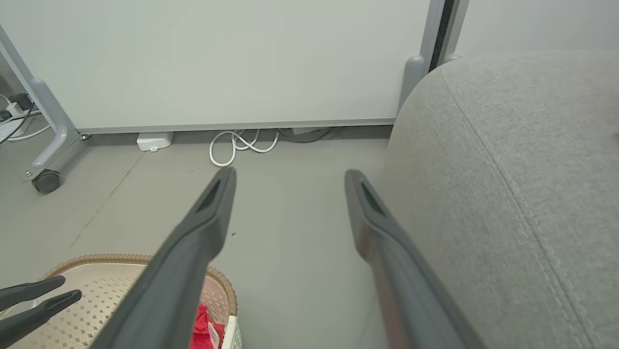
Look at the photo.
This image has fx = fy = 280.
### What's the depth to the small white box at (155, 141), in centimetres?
It's about 77.8 cm away.

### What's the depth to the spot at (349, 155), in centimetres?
It's about 73.7 cm away.

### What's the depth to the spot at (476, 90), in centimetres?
It's about 28.4 cm away.

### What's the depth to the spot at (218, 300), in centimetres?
It's about 35.8 cm away.

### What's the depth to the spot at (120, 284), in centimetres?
It's about 39.6 cm away.

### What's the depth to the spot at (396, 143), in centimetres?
It's about 40.7 cm away.

